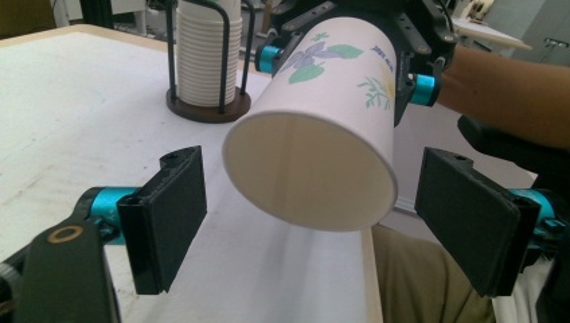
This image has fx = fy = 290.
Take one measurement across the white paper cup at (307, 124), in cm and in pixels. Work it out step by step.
Actual size ≈ 5.9 cm
Endpoints: (234, 125), (392, 123)
Size in the image = sqrt((392 - 234)^2 + (125 - 123)^2) = 158 px
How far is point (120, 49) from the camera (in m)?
0.493
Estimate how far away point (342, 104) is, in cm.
9.7
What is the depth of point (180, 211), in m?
0.085
